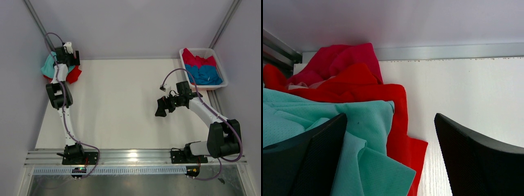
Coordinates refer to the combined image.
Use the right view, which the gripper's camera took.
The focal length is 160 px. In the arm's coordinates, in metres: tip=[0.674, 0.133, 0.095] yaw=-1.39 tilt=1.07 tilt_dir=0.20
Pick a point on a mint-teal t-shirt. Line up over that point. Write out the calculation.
Mint-teal t-shirt: at (365, 123)
Where the gripper would land: (390, 118)
Offset right in the image ≈ -0.019 m
Offset up in the image ≈ -0.005 m
Image right, in the arm's axes = (cos(yaw), sin(yaw)) = (cos(-1.39), sin(-1.39)) = (0.180, -0.984)
Image up, in the arm's axes = (-sin(yaw), cos(yaw)) = (0.984, 0.180)
Move = offset right × image right + offset up × image up = -0.019 × (0.180, -0.984) + (-0.005) × (0.984, 0.180) = (-0.008, 0.018) m
New position = tip + move = (0.674, 0.133) + (-0.008, 0.018) = (0.666, 0.151) m
Distance to move = √((-0.008)² + 0.018²) = 0.01970 m
Already lined up (within 0.02 m)? 0.01970 < 0.02, so yes
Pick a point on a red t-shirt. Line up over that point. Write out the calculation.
Red t-shirt: at (359, 83)
Where the gripper would land: (390, 118)
Offset right in the image ≈ -0.031 m
Offset up in the image ≈ 0.035 m
Image right, in the arm's axes = (cos(yaw), sin(yaw)) = (cos(-1.39), sin(-1.39)) = (0.180, -0.984)
Image up, in the arm's axes = (-sin(yaw), cos(yaw)) = (0.984, 0.180)
Move = offset right × image right + offset up × image up = -0.031 × (0.180, -0.984) + 0.035 × (0.984, 0.180) = (0.029, 0.037) m
New position = tip + move = (0.674, 0.133) + (0.029, 0.037) = (0.703, 0.170) m
Distance to move = √(0.029² + 0.037²) = 0.047 m
Already lined up (within 0.02 m)? 0.047 ≥ 0.02, so no
